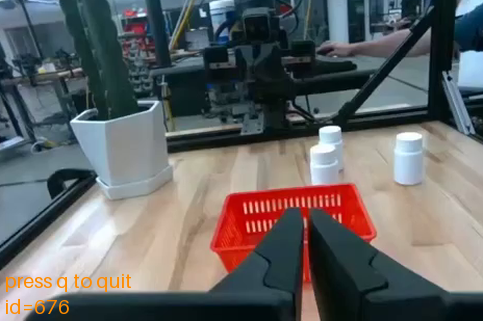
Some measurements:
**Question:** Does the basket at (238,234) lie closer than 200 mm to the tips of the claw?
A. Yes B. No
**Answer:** B

